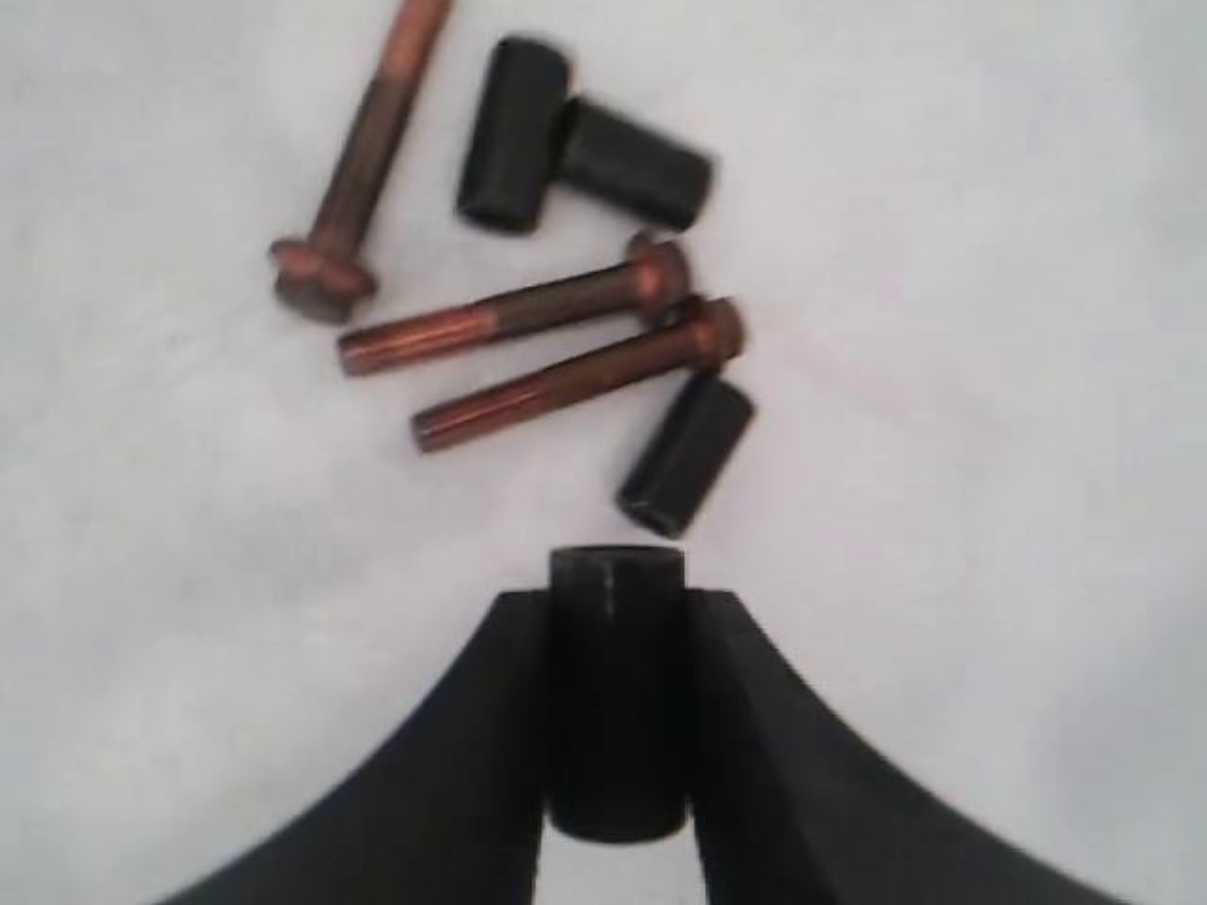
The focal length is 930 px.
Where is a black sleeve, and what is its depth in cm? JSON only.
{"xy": [617, 707], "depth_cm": 10.0}
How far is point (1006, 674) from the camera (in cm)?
22.9
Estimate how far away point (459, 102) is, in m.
0.18
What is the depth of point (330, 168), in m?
0.17
